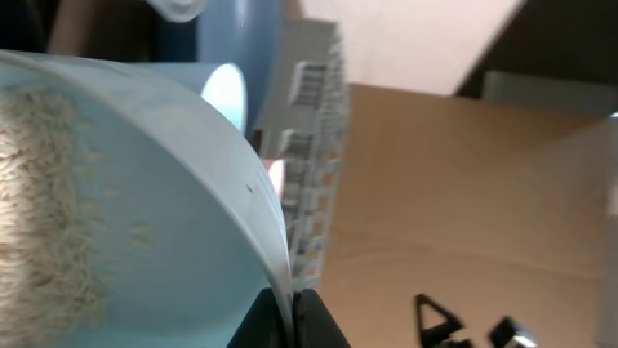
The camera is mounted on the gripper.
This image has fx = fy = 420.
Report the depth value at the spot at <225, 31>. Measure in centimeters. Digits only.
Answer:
42.2
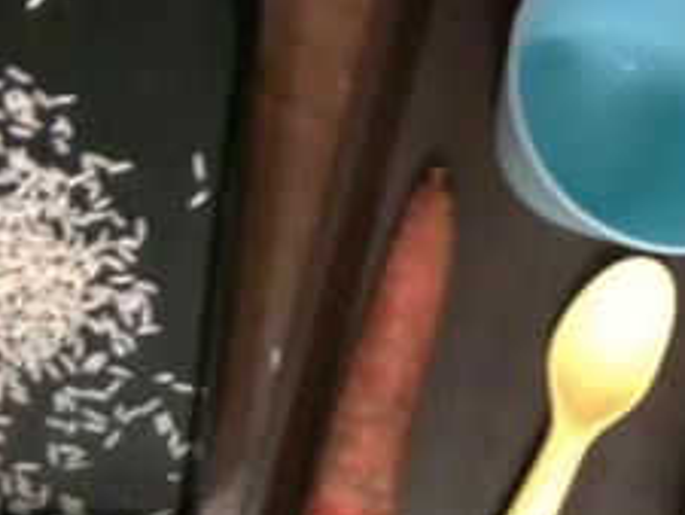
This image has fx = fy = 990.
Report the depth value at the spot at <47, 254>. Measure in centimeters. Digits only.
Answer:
29.5
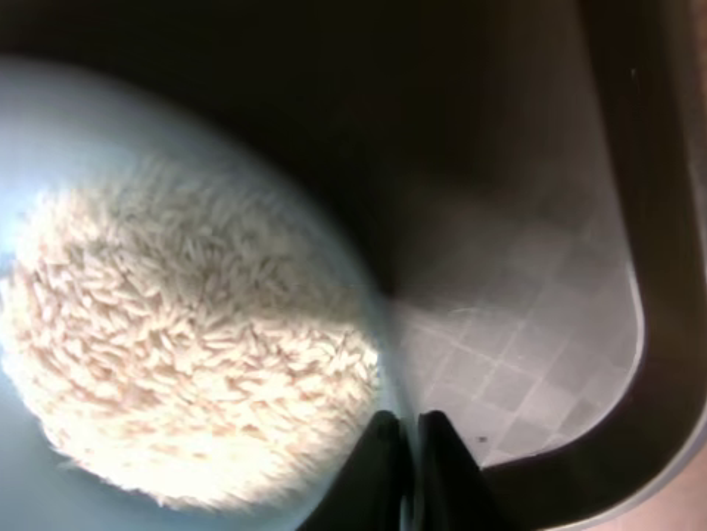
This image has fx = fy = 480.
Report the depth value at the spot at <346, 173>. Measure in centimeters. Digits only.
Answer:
10.8
